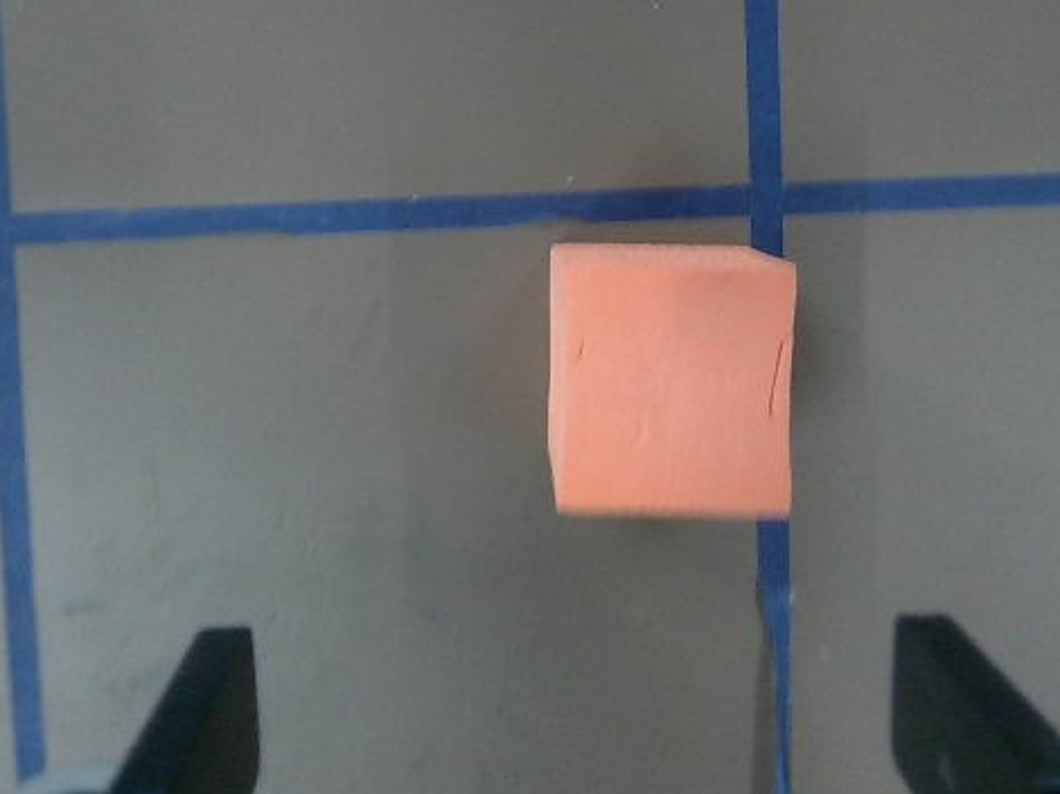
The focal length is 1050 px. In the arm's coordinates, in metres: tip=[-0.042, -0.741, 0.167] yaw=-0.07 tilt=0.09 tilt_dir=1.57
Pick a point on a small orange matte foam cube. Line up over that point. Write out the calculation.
Small orange matte foam cube: at (668, 332)
Going straight down, the gripper lands at: (537, 448)
Error right in the picture: about 0.032 m
Error up in the picture: about 0.039 m
Picture right, in the arm's axes = (cos(yaw), sin(yaw)) = (cos(-0.07), sin(-0.07)) = (0.998, -0.070)
Picture up, in the arm's axes = (-sin(yaw), cos(yaw)) = (0.070, 0.998)
Move = error right * picture right + error up * picture up = 0.032 * (0.998, -0.070) + 0.039 * (0.070, 0.998) = (0.035, 0.037) m
Goal = tip + move = (-0.042, -0.741) + (0.035, 0.037) = (-0.007, -0.704) m
Length of the move = sqrt(0.035^2 + 0.037^2) = 0.051 m
Already lined up (within 0.02 m)? 0.051 >= 0.02, so no
